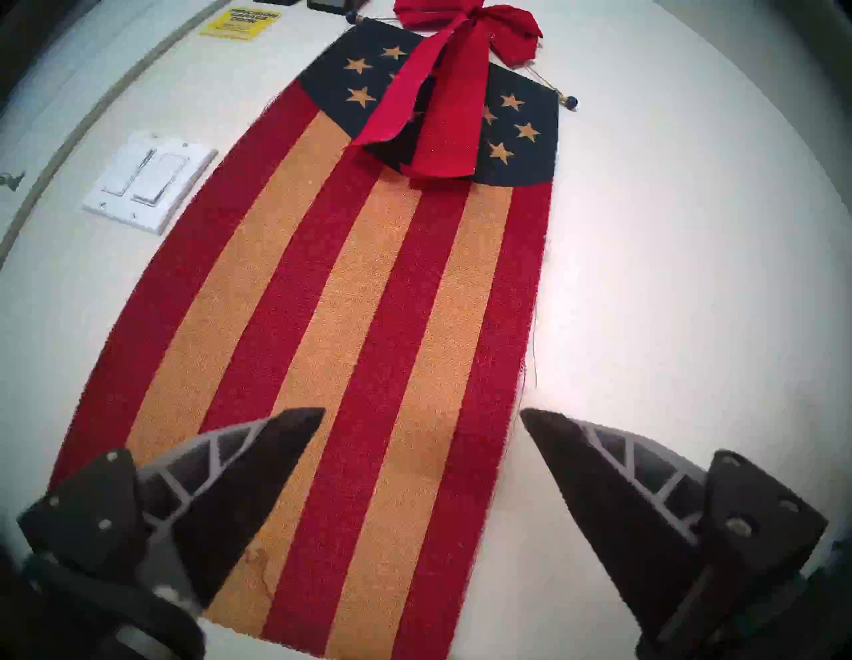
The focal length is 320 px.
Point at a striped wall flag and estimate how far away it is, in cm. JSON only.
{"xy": [318, 278], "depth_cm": 28.4}
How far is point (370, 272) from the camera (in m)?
0.296
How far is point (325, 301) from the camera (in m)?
0.280
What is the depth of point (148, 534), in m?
0.046
